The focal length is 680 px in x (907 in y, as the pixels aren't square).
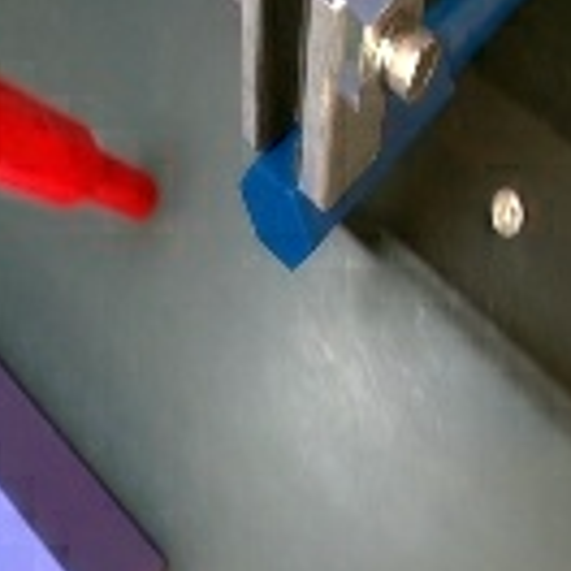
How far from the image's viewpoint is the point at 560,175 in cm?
22.0

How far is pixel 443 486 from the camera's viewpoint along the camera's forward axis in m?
0.233

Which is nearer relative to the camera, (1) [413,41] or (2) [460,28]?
(1) [413,41]

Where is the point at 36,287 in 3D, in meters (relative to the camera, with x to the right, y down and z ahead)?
(-0.107, 0.001, 0.287)

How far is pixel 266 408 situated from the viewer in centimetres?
25.3

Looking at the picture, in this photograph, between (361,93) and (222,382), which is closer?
(361,93)

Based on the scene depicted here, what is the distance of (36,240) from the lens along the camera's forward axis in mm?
288

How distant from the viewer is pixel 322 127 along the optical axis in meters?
0.130

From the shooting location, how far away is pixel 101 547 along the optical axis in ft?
0.781

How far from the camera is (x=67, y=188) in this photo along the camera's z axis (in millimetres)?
215

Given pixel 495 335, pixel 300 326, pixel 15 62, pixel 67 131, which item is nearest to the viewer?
pixel 495 335

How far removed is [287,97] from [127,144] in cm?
13.7

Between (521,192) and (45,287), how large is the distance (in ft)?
0.628

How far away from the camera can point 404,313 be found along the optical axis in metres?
0.240

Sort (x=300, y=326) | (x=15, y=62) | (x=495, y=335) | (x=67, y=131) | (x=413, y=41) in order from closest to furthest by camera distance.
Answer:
(x=413, y=41) < (x=495, y=335) < (x=67, y=131) < (x=300, y=326) < (x=15, y=62)

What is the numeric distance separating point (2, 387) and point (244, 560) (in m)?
0.112

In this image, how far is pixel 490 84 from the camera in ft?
0.748

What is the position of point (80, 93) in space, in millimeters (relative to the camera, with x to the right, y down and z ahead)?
(-88, -62, 286)

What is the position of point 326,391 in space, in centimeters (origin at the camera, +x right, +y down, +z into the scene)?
(1.5, 2.9, 24.7)

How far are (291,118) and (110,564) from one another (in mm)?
140

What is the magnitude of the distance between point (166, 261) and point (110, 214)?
0.100ft

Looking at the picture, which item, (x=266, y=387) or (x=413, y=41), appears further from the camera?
(x=266, y=387)

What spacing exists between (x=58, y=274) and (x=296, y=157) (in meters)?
0.161
